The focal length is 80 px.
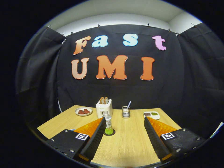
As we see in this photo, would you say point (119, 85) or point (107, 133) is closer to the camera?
point (107, 133)

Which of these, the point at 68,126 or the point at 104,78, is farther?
the point at 104,78

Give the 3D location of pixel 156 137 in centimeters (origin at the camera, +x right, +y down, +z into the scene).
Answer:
(5.1, 7.6, 5.9)

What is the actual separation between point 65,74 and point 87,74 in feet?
1.371

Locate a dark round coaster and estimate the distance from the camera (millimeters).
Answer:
[114,132], 433 millimeters

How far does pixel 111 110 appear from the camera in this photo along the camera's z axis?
2.357 ft

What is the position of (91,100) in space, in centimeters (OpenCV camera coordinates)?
(-26.5, 22.7, 93.3)

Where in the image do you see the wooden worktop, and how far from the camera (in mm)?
(125, 142), 316 mm

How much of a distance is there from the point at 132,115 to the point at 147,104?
0.247 m

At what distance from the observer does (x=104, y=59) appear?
836 mm

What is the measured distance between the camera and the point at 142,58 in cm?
74.5

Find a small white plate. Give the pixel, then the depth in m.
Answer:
(83, 111), 0.739 m

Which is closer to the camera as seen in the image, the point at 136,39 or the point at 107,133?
the point at 107,133

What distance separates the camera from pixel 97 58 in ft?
2.823

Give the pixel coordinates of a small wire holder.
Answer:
(125,111)

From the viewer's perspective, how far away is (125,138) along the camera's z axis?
35.6 centimetres

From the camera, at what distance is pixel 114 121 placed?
59.9 cm

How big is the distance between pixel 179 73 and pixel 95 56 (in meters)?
1.065

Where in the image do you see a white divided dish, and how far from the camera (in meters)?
[151,114], 0.584 meters

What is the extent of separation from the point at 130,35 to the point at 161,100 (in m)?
1.007

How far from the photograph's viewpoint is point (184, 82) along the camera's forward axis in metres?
0.637

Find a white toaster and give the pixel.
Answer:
[104, 108]

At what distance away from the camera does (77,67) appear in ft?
3.103
